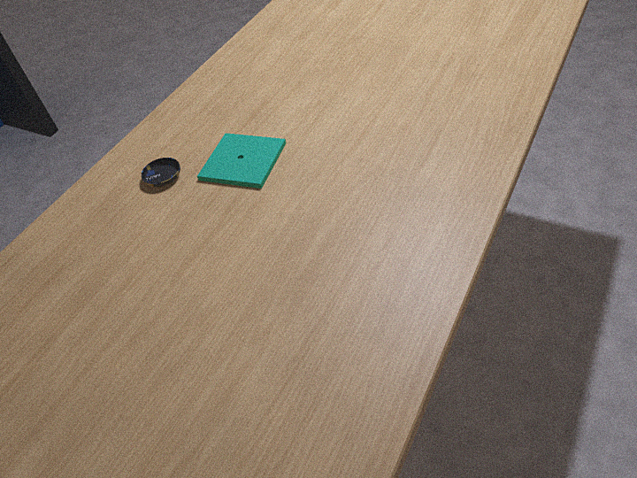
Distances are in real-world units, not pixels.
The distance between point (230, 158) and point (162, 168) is 4.0 inches.
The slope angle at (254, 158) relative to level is 0 degrees.
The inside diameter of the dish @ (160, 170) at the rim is 2.1 inches.
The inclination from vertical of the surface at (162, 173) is 90 degrees.
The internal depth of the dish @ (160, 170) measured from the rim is 0.4 inches.
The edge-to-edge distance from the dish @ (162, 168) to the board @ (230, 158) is 1.1 inches.
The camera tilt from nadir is 42 degrees.
